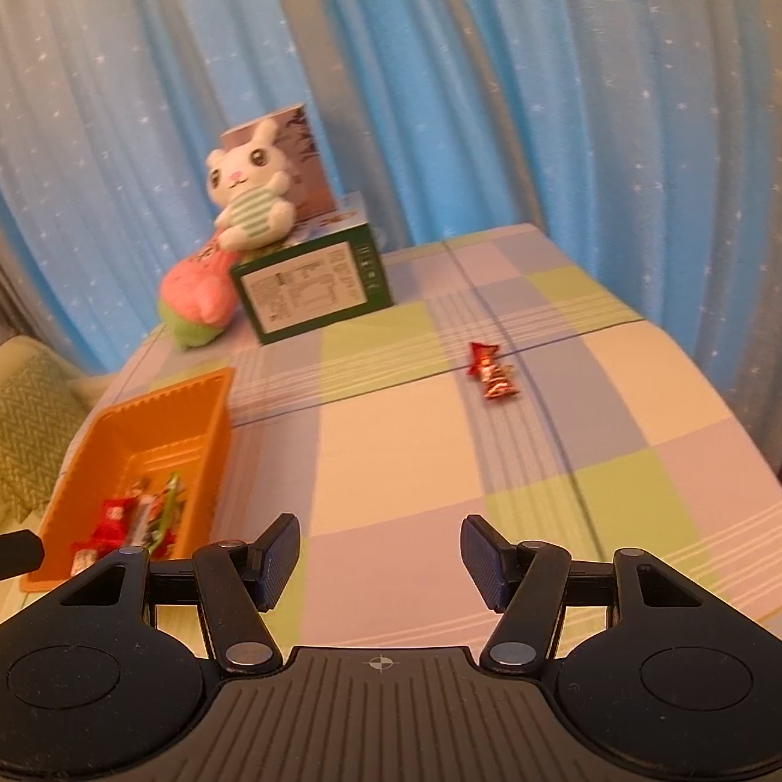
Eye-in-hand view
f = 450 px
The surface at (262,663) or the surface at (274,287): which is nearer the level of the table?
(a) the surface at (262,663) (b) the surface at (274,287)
b
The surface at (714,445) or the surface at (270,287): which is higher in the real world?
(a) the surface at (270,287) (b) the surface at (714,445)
a
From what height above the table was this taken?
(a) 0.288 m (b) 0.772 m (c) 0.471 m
a
